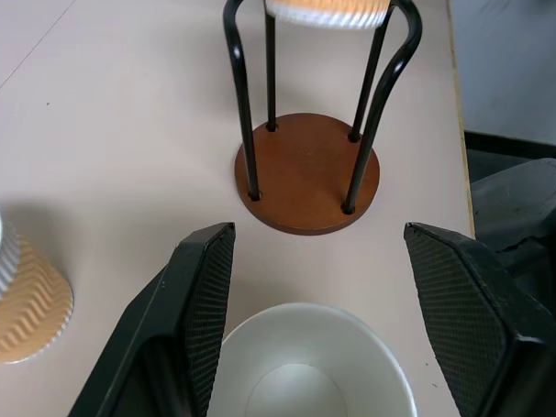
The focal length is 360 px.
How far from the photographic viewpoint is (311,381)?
196 mm

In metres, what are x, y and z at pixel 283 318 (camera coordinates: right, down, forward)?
(0.002, 0.045, 0.148)

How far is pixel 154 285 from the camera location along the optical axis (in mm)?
71

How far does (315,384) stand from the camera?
196mm

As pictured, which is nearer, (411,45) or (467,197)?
(411,45)

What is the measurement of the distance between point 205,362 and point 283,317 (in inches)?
2.98

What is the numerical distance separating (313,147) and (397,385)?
18.6 cm

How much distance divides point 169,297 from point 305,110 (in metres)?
0.261

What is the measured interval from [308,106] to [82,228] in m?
0.199

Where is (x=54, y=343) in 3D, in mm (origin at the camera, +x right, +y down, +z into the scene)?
(-133, 81, 215)

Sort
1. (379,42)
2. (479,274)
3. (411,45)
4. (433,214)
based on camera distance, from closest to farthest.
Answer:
(479,274)
(411,45)
(379,42)
(433,214)

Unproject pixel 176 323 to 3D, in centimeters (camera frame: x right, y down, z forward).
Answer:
(-1.7, 2.0, 6.2)

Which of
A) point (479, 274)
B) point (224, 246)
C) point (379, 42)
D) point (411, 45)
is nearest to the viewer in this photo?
point (479, 274)

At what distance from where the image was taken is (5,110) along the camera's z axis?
12.33 inches

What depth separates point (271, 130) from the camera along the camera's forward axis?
283mm

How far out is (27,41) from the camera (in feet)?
1.182

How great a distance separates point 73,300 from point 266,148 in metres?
0.165

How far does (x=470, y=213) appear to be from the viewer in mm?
254

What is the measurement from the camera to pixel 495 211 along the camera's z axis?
447mm

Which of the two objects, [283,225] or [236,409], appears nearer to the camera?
[236,409]

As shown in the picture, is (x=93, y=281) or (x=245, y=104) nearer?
(x=245, y=104)

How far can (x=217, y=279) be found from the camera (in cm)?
8.5

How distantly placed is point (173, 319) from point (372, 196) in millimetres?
211
